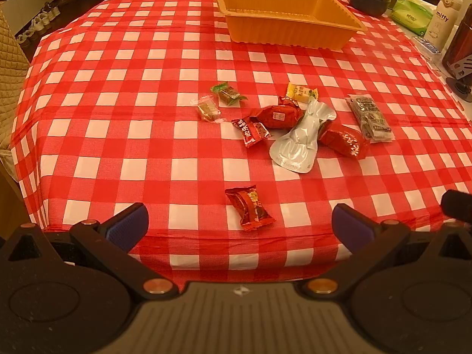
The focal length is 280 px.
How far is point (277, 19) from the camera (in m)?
0.42
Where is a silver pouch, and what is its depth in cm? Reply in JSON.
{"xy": [293, 151], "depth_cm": 30.9}
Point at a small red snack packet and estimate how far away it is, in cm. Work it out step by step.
Location: (244, 198)
Edge pixels: (240, 187), (259, 226)
Apparent size = sqrt((259 - 240)^2 + (226 - 187)^2) = 43 px
True size: about 4.2 cm
Distance = focal length * true size / apparent size = 280 * 4.2 / 43 = 27.3 cm
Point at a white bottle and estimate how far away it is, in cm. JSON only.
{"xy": [448, 8], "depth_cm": 53.6}
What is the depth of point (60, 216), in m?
0.23
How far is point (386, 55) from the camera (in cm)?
54.2
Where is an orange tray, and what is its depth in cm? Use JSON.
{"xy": [297, 23], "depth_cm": 44.0}
